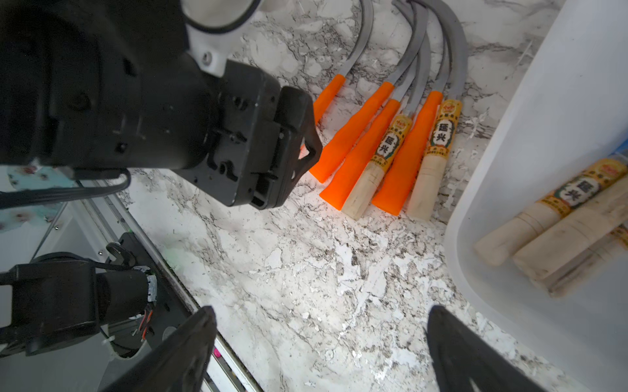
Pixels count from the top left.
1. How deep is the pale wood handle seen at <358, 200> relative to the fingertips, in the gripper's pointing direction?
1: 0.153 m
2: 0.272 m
1
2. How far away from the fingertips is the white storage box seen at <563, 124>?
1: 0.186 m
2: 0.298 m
2
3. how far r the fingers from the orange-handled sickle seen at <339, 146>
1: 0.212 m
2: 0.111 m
1
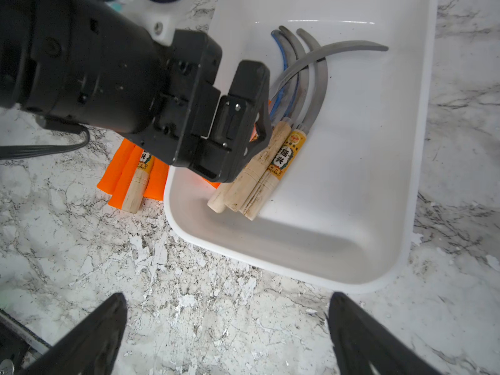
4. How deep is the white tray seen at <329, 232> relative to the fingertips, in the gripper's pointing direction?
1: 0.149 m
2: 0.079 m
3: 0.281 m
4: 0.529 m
1
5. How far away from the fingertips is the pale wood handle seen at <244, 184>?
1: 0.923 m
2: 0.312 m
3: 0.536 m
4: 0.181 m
4
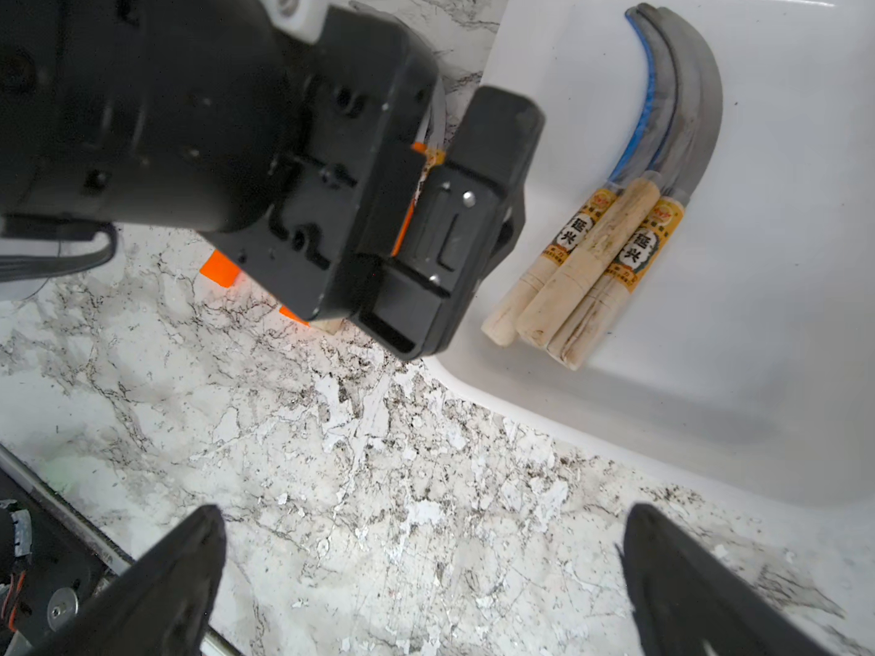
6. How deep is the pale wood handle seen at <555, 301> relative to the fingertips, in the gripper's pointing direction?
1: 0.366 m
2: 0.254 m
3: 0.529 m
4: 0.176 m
4
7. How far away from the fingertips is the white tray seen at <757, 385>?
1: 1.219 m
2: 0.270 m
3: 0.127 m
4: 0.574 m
2
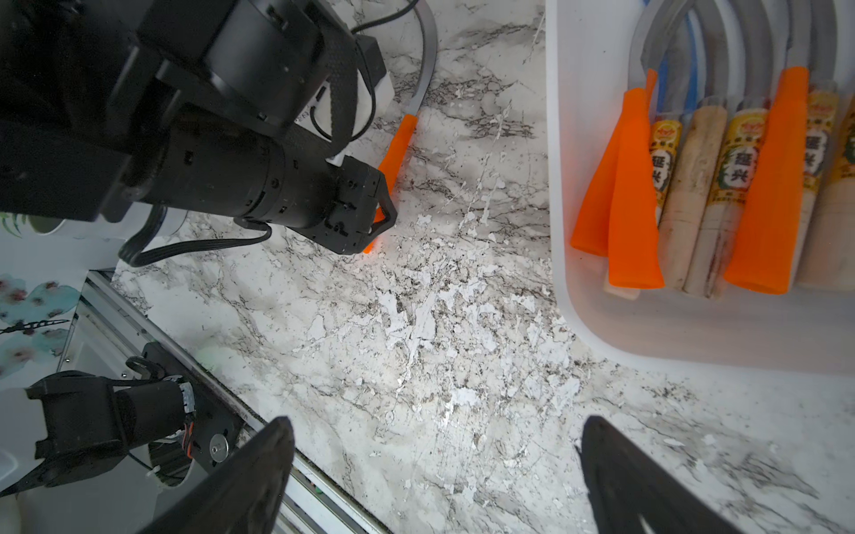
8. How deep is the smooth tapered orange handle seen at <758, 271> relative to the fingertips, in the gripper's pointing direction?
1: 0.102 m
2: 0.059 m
1
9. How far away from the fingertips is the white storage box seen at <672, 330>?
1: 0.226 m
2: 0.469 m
1
